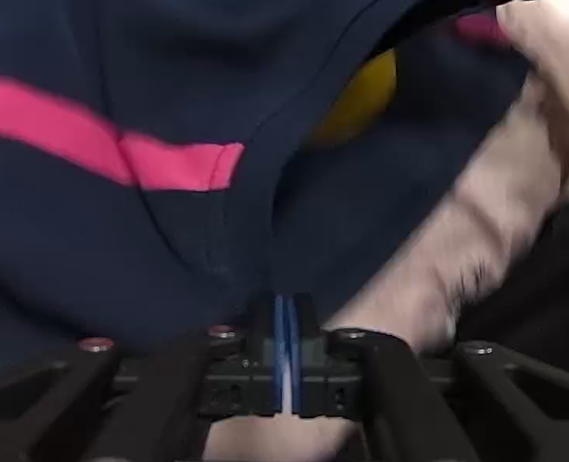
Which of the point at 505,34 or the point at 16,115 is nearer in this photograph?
the point at 16,115

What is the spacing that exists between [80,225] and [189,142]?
60 mm

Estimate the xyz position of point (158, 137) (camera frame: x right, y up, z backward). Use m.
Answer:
(-0.054, 0.039, -0.240)

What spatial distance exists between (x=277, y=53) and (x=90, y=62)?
8.9cm

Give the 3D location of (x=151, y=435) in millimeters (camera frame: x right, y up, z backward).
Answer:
(-17, -26, -69)

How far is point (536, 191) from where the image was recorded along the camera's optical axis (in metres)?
0.347

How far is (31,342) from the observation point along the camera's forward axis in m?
0.199

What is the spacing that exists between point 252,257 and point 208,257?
19 millimetres

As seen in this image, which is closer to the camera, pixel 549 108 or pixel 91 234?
pixel 91 234

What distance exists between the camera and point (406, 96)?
0.309m

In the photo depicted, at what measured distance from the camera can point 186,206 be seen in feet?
0.776

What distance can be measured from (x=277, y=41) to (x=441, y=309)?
0.161 meters

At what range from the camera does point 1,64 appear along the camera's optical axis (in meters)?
0.217

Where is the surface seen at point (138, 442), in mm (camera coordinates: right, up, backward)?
(-18, -27, -68)

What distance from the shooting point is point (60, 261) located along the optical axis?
20.7cm

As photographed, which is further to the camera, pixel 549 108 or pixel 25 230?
pixel 549 108

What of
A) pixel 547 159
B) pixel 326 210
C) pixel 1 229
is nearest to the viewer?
pixel 1 229

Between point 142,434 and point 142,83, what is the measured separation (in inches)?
7.91

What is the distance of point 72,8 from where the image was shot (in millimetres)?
239

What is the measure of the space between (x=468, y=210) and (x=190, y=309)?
0.172 m

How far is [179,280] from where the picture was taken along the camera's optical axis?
0.745ft

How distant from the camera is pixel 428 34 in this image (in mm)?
322

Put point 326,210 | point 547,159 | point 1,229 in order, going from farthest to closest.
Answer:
point 547,159 > point 326,210 > point 1,229
